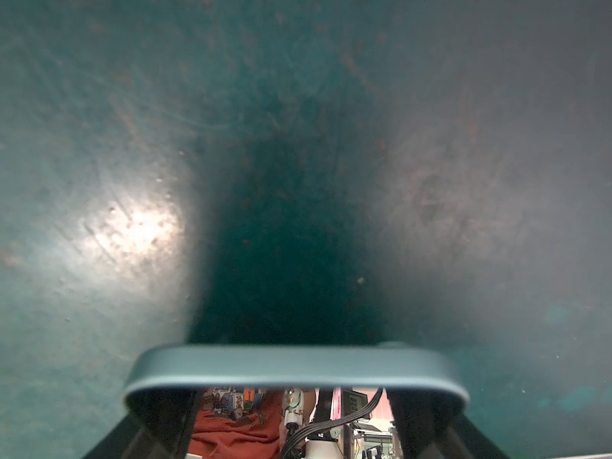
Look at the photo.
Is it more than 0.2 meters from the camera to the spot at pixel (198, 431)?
Nope
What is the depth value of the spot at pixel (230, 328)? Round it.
The spot at pixel (230, 328) sits about 0.09 meters away.
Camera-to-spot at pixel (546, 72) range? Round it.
Approximately 0.07 meters.
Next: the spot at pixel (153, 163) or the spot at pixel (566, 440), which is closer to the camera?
Should be the spot at pixel (153, 163).
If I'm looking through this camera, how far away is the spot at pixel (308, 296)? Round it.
0.08 meters or so.
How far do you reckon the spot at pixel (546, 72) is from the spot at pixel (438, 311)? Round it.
That's roughly 0.07 meters.
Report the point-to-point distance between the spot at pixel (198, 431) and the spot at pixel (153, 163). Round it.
About 0.09 meters, straight-line.
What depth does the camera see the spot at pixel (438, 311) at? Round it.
I'd estimate 0.10 meters.
